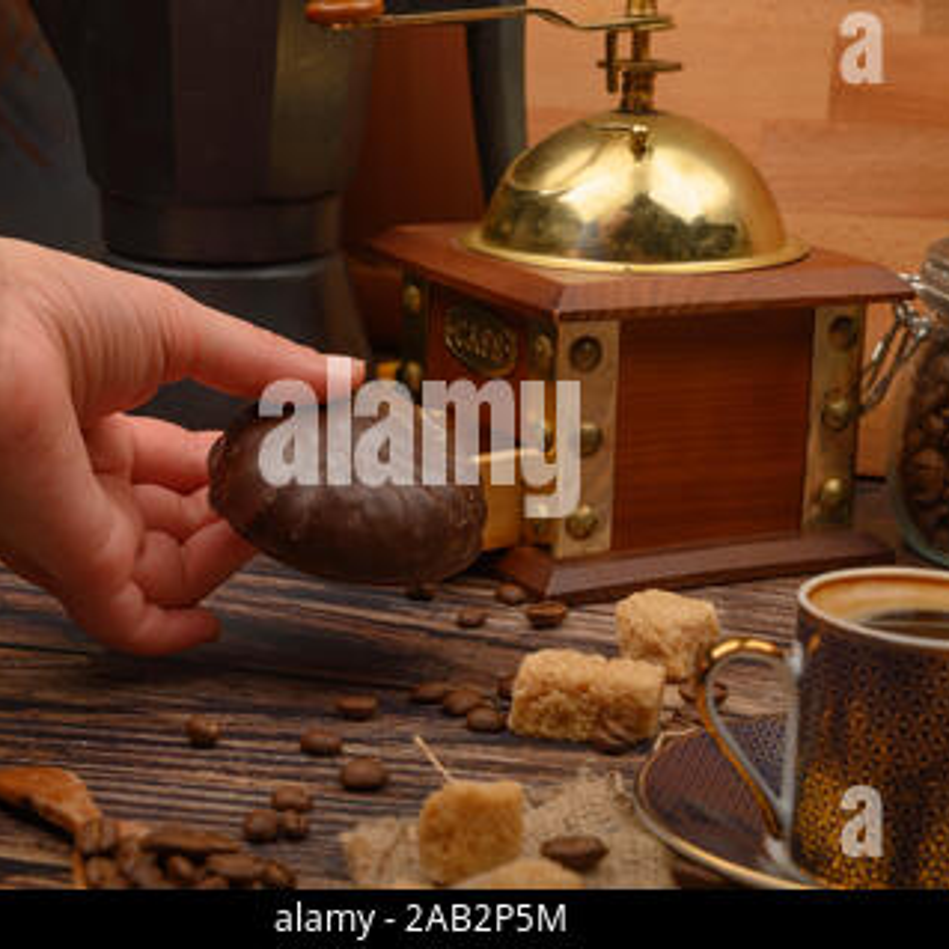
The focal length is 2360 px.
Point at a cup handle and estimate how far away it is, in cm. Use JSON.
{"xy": [727, 739], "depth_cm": 50.1}
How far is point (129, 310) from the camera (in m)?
0.615
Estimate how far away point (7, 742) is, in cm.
58.4
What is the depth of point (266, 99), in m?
0.755
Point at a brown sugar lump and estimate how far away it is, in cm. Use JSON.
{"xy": [584, 697], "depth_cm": 58.3}
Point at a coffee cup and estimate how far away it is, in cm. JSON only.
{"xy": [902, 730], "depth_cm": 46.5}
